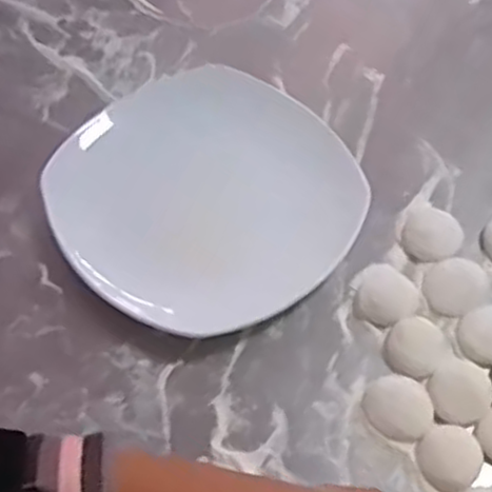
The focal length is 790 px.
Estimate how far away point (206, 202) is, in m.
0.480
